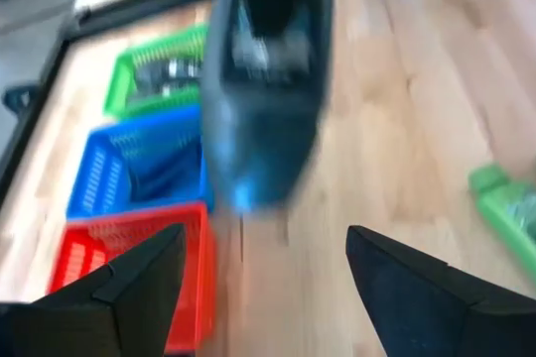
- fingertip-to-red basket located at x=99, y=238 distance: 268 mm.
